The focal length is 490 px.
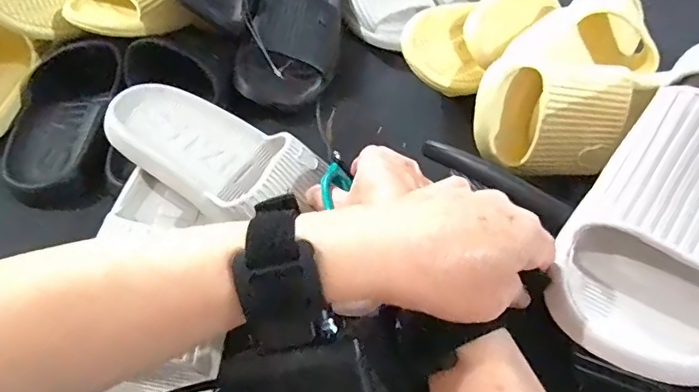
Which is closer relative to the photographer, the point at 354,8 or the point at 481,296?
the point at 481,296

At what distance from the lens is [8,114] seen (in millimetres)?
496

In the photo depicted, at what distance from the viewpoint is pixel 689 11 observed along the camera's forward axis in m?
0.921

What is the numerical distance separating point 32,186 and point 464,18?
47.0 centimetres

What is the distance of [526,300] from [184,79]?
400 millimetres

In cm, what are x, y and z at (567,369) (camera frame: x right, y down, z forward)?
(15.4, 12.4, 36.3)

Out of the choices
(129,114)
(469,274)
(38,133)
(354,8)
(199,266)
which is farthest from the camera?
(354,8)

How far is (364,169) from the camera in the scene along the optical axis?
0.332 meters

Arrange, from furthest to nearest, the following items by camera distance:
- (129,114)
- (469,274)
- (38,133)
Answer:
1. (38,133)
2. (129,114)
3. (469,274)

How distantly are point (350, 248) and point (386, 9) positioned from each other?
1.639 ft

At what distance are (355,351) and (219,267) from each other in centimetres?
7.2

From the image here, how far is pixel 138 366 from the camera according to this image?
0.748 feet

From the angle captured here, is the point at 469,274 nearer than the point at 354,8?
Yes

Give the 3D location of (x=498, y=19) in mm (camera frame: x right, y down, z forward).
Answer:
(165, -198, 556)

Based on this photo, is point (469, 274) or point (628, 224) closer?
point (469, 274)

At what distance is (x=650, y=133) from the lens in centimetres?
28.1

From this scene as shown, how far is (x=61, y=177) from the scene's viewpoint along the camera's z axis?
17.22 inches

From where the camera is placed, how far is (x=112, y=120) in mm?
405

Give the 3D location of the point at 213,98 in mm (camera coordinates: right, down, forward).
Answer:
(-148, -106, 519)

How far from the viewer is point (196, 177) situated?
0.401 metres

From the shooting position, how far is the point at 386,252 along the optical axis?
8.39 inches

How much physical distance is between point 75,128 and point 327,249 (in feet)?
1.283

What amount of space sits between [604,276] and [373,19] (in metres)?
0.463
